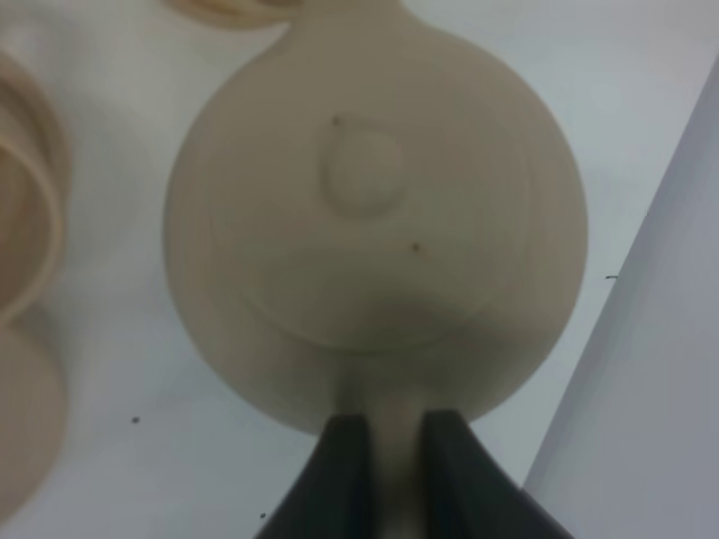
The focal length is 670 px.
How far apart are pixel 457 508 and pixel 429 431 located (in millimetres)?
21

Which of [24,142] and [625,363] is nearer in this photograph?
[24,142]

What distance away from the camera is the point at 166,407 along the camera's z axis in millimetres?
257

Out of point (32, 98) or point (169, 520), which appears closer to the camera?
point (32, 98)

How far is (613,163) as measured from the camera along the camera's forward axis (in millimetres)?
346

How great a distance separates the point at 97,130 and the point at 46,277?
5.3cm

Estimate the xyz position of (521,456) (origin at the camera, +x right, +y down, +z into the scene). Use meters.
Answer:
(0.106, 0.117, 0.436)

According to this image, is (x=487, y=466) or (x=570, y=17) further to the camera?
(x=570, y=17)

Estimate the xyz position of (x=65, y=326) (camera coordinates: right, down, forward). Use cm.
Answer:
(-9.3, 1.7, 21.9)

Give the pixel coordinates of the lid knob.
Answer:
(363, 168)

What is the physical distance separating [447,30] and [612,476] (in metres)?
0.315

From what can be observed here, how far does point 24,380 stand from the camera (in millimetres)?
208

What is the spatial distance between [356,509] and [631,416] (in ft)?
1.230

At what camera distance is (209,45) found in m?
0.203

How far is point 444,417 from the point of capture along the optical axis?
0.112 metres

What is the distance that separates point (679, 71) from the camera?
1.122 feet

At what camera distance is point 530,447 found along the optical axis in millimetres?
437

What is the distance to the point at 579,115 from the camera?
1.029ft
